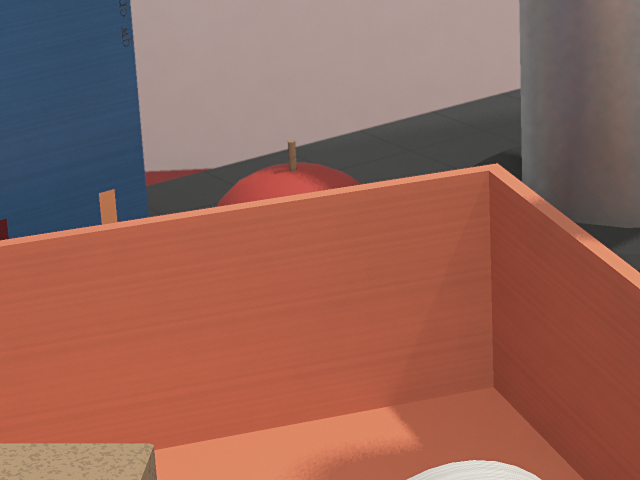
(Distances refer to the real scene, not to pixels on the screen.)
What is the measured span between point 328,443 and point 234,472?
32 millimetres

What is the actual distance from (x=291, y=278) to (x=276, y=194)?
0.06 metres

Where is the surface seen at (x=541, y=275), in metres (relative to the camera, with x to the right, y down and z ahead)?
(0.064, 0.010, 0.595)

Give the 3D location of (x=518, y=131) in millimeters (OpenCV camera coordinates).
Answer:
(86, -47, 896)

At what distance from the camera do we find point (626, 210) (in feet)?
2.23

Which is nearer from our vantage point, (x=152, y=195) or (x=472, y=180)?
(x=472, y=180)

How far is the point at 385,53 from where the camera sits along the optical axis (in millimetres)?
3468

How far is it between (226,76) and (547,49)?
9.264 feet

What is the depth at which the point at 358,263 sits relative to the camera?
62.0 cm

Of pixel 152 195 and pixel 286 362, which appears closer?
pixel 286 362

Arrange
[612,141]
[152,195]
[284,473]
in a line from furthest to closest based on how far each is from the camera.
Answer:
[152,195] → [612,141] → [284,473]

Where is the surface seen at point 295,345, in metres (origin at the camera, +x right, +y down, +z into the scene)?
(-0.007, 0.032, 0.622)

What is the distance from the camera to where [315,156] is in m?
0.88

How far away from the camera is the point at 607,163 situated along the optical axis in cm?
67.8

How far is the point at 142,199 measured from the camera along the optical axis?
0.63m

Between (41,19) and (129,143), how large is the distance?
5.0cm

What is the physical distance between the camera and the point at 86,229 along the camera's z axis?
0.59 m

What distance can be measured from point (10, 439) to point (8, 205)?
2.70 inches

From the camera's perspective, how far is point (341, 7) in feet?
11.29

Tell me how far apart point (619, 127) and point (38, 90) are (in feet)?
0.63

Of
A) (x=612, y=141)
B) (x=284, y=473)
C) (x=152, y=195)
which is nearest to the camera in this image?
(x=284, y=473)

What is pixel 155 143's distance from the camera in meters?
3.53
